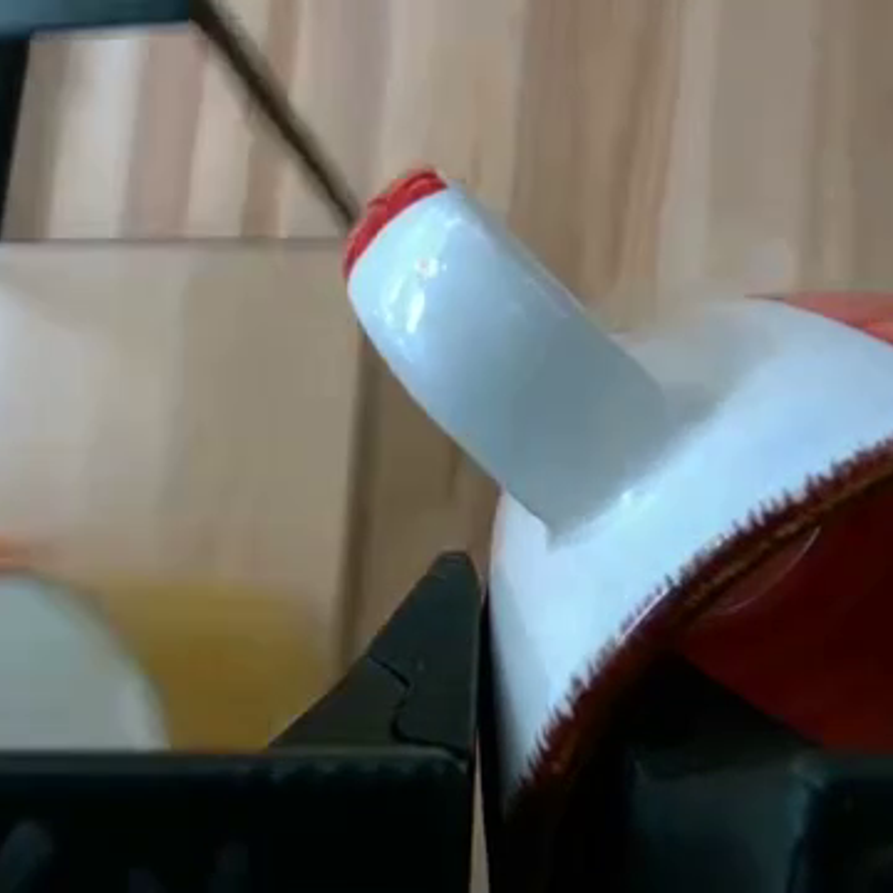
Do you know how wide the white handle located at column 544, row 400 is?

0.015 m.

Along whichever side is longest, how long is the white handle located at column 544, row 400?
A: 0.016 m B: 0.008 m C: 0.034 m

C

